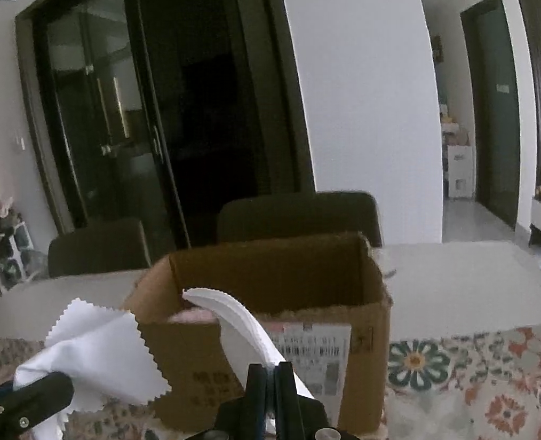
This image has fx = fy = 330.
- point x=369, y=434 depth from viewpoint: 258 mm
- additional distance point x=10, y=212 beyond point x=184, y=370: 1451 mm
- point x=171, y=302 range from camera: 375 mm
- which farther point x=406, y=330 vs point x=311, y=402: point x=406, y=330
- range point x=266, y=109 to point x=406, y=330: 1358 mm
